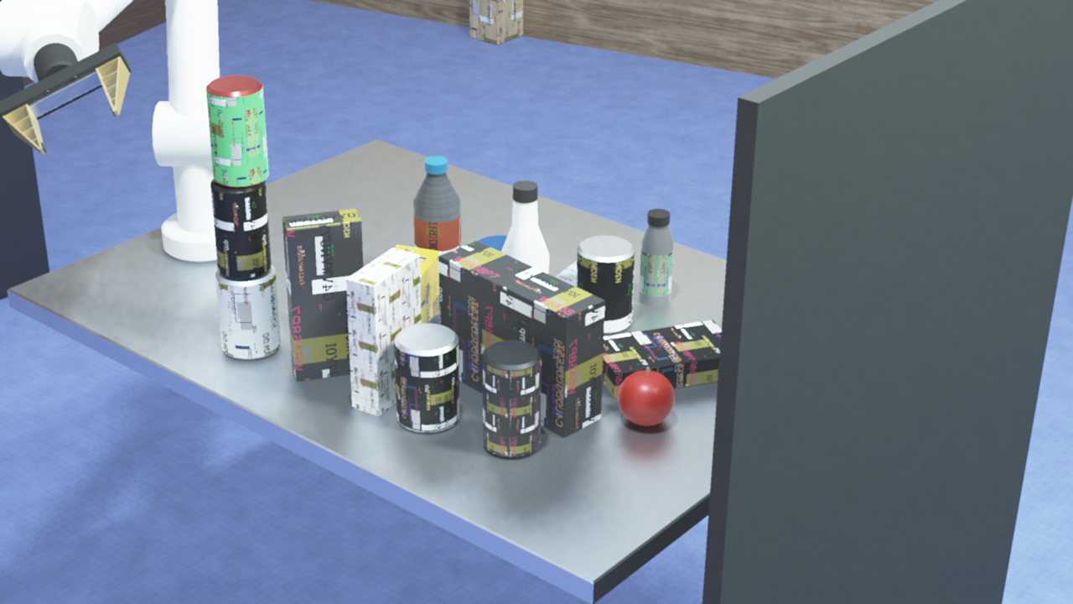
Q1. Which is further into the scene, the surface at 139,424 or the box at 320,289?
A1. The surface at 139,424 is further.

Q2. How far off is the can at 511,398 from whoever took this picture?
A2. 6.1 feet or so.

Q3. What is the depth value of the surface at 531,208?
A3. Around 6.6 feet.

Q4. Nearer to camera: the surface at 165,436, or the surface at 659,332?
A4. The surface at 659,332, it seems.

